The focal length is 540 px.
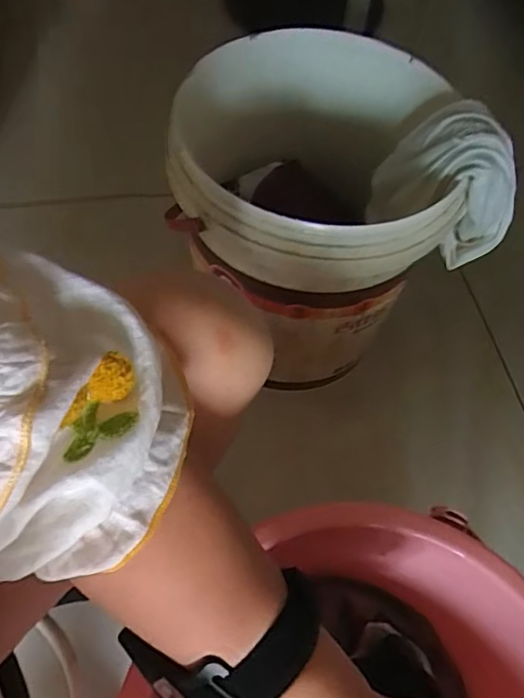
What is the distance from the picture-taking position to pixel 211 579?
226 millimetres

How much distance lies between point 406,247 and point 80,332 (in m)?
0.356

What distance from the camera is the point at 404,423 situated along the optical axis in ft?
2.996

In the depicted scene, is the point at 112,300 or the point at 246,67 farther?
the point at 246,67

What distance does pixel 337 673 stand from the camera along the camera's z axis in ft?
0.768

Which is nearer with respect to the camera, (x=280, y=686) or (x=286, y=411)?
(x=280, y=686)

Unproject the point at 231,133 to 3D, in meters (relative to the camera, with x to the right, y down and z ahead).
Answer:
(-0.037, -0.261, 0.652)

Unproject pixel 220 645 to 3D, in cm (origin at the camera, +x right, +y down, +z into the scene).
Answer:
(-1.7, 12.3, 22.2)

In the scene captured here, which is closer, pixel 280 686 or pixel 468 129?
pixel 280 686

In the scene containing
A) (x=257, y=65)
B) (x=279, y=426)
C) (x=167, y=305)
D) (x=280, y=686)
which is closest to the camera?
(x=280, y=686)

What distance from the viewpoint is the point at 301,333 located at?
635 millimetres

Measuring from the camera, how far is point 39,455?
0.621 feet

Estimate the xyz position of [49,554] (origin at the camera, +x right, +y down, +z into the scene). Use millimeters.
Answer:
(-82, 79, 207)

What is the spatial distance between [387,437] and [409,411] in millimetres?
58

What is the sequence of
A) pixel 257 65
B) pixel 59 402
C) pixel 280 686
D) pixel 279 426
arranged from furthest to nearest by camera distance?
pixel 279 426, pixel 257 65, pixel 280 686, pixel 59 402

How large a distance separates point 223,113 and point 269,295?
22.9cm

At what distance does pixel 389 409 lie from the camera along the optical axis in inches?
36.38

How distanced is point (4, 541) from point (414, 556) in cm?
33.9

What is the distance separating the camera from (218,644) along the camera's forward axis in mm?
222

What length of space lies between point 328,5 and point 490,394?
1057mm

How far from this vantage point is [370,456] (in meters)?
0.908

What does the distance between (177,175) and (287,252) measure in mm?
143

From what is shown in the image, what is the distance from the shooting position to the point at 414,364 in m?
0.936
